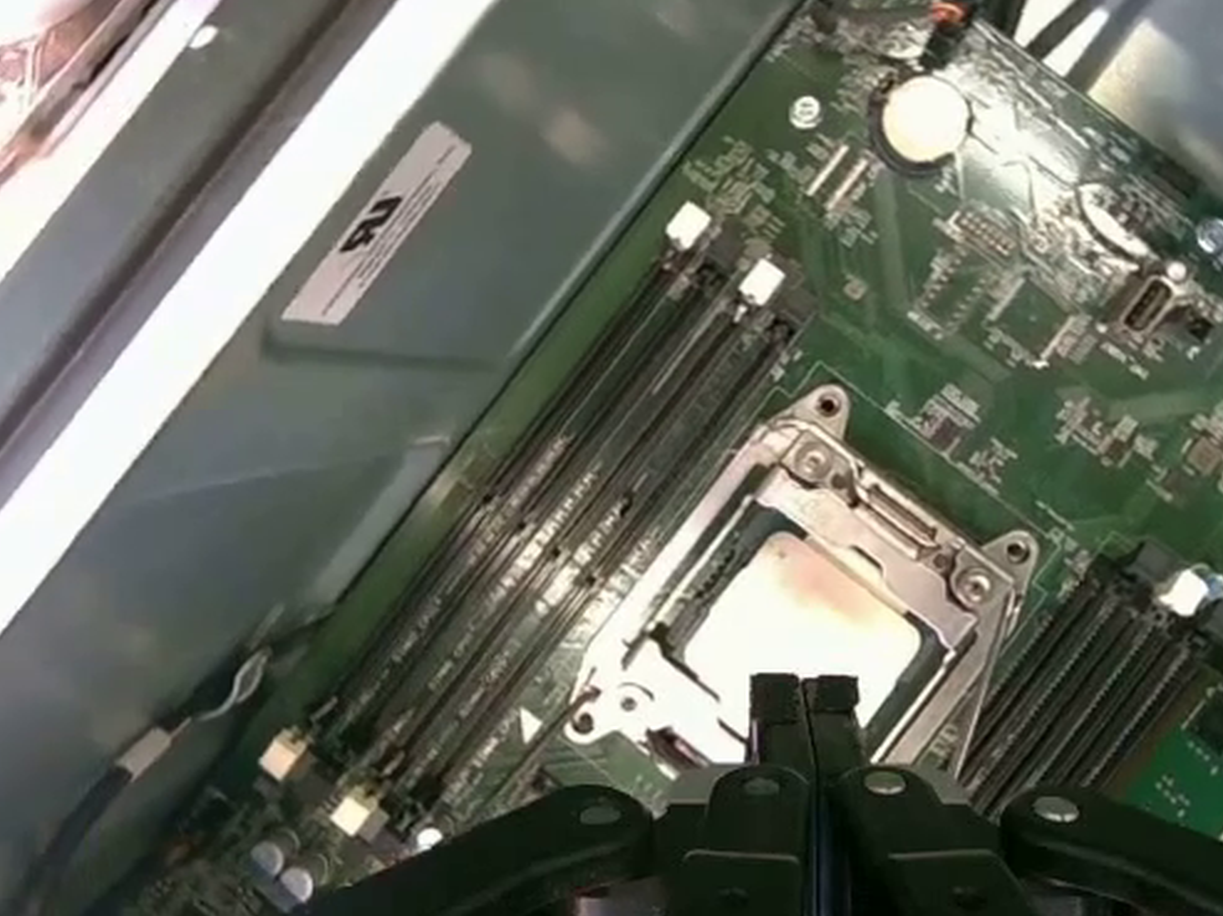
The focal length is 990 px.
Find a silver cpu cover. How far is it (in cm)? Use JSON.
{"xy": [807, 567], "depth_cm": 22.2}
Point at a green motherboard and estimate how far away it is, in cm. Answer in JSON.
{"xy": [1072, 348], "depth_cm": 23.1}
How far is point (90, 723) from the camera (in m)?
0.157
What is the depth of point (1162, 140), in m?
0.246
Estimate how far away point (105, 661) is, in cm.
14.4
